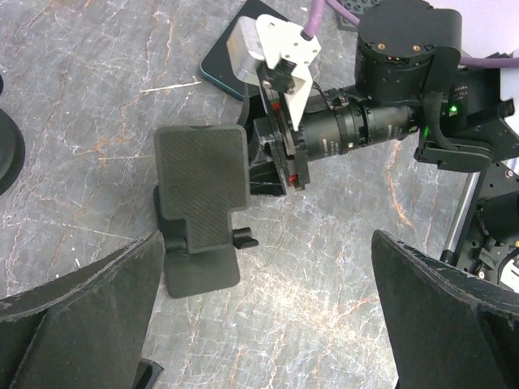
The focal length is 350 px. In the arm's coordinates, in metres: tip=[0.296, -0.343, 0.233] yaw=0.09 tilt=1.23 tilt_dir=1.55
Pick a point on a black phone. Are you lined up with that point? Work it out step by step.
Black phone: at (216, 70)
Where the gripper would land if lowered vertically: (209, 283)
Gap right in the image ≈ -0.005 m
Gap up in the image ≈ 0.239 m
Image right, in the arm's axes = (cos(yaw), sin(yaw)) = (cos(0.09), sin(0.09)) = (0.996, 0.090)
Image up, in the arm's axes = (-sin(yaw), cos(yaw)) = (-0.090, 0.996)
Move = gap right · image right + gap up · image up = -0.005 · (0.996, 0.090) + 0.239 · (-0.090, 0.996) = (-0.026, 0.238) m
Goal = tip + move = (0.296, -0.343) + (-0.026, 0.238) = (0.270, -0.105) m
Distance to move = √((-0.026)² + 0.238²) = 0.239 m
Lined up (within 0.02 m)? 0.239 ≥ 0.02, so no
